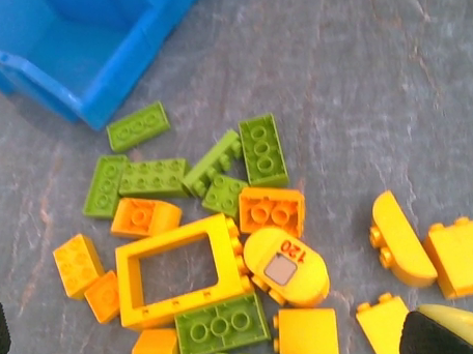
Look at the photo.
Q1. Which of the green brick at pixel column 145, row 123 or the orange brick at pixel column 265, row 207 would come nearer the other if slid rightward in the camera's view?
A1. the green brick

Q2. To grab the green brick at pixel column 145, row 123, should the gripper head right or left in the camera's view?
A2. left

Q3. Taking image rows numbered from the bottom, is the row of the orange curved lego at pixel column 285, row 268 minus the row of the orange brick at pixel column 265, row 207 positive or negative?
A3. negative

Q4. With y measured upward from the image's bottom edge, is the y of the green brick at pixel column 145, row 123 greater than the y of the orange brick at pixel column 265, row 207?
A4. yes

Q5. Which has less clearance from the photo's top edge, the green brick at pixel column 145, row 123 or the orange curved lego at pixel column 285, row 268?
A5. the green brick

